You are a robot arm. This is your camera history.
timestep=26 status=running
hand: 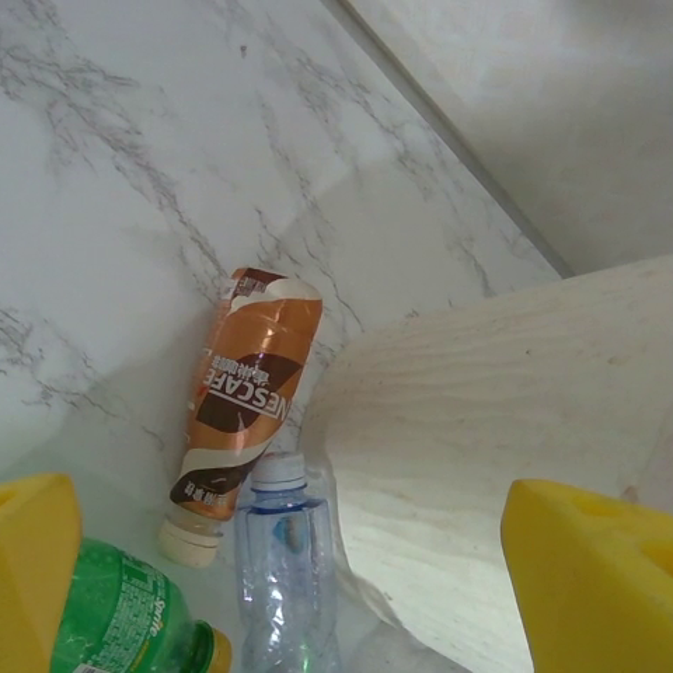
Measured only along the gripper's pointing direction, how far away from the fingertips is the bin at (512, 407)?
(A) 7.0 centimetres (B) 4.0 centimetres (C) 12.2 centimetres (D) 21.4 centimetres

(C)

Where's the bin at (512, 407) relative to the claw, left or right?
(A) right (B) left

(A)

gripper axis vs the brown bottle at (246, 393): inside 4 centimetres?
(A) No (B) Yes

(A)

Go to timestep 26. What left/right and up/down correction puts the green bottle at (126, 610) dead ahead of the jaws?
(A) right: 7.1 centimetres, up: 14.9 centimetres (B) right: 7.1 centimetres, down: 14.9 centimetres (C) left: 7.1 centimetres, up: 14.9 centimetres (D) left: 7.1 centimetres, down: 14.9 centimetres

(D)

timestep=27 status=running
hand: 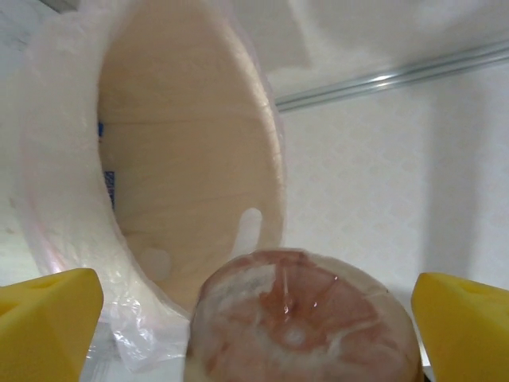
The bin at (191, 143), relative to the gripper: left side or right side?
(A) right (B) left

(B)

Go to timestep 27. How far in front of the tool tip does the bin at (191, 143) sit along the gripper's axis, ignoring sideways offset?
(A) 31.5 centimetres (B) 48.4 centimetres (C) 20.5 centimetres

(A)

